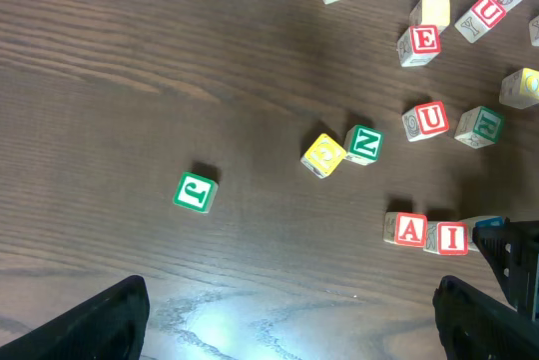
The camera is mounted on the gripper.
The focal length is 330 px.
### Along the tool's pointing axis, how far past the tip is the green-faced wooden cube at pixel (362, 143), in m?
0.223m.

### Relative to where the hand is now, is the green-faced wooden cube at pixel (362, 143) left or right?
Right.

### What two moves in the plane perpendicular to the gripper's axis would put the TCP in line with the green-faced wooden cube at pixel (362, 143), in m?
0.071m right and 0.033m down.

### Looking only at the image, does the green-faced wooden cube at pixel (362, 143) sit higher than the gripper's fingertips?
Yes.

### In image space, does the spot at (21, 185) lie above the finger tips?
Yes.

